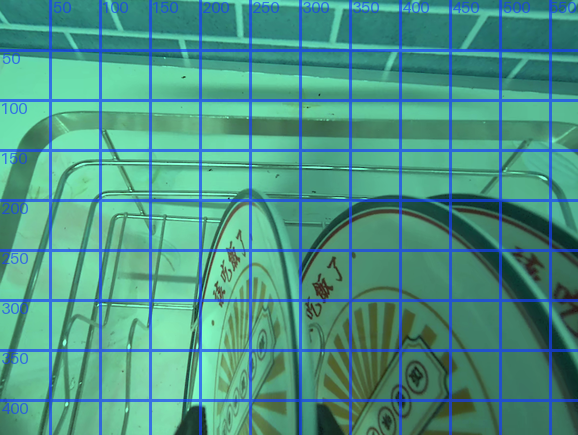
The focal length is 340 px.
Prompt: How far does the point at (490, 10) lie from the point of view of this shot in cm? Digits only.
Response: 31.9

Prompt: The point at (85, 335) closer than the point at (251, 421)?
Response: No.

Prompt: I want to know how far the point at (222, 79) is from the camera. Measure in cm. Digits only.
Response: 33.8

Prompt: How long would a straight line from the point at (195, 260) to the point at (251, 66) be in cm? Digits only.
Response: 20.5

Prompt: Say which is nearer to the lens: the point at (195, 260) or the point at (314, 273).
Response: point at (314, 273)

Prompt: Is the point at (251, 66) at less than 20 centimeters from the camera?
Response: No.

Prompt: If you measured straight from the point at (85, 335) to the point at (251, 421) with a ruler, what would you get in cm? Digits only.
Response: 17.6

